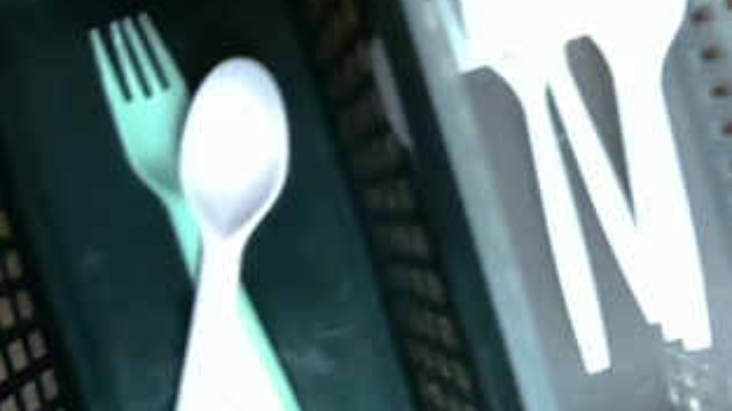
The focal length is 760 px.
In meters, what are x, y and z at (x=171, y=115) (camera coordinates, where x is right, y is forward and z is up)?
(-0.062, 0.243, 0.029)

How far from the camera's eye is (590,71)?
270mm

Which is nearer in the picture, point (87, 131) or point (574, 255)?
point (87, 131)

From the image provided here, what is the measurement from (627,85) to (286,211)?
12.7 centimetres

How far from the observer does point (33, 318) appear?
224mm

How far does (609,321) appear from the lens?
0.892ft

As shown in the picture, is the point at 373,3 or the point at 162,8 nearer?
the point at 373,3

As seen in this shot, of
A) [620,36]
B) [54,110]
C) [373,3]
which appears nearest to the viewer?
[373,3]

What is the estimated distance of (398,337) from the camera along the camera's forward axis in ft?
0.830

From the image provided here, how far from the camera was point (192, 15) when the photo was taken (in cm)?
24.8

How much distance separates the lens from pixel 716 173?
0.910 feet

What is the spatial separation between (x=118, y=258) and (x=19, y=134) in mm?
49

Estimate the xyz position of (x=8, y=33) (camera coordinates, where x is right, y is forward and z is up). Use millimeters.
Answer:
(-112, 238, 54)

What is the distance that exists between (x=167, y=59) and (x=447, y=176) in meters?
0.114

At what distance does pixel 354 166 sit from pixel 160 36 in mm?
76

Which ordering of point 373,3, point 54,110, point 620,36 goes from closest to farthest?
point 373,3 < point 54,110 < point 620,36

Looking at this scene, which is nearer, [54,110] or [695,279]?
[54,110]

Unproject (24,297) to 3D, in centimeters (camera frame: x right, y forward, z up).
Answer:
(-9.9, 22.1, -2.7)

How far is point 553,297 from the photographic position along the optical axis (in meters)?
0.269

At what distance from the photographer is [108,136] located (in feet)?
0.797

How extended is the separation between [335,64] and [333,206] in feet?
0.174

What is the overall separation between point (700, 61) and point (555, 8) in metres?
0.056

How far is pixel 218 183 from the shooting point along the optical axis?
0.773 feet
